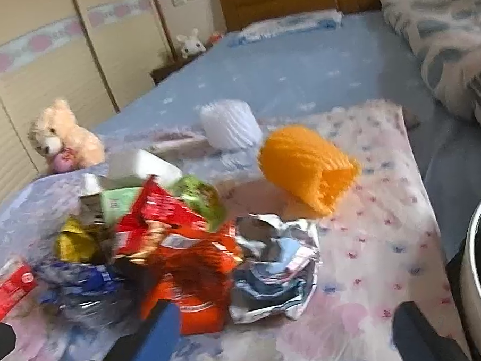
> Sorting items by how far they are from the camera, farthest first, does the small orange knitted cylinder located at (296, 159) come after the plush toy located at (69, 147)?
Yes
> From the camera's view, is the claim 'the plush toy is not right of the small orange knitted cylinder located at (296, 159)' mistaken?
No
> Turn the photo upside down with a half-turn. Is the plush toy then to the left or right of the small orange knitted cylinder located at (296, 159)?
Right
